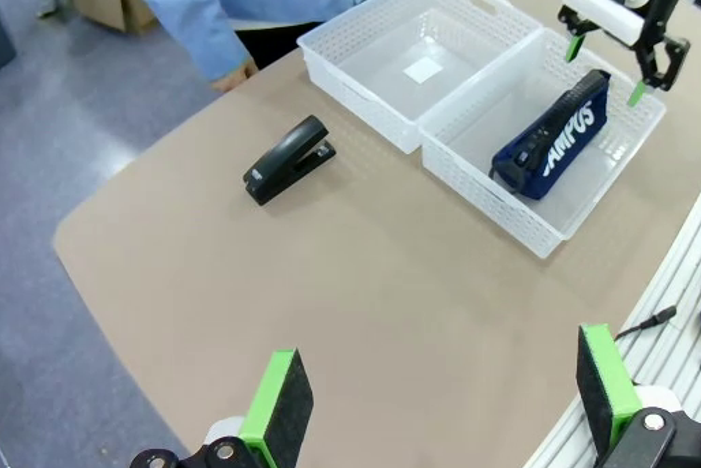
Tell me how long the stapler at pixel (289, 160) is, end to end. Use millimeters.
119 mm
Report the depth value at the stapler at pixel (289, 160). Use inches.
22 in
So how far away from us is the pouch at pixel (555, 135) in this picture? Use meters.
0.56 m
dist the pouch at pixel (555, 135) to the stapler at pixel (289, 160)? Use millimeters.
311 mm
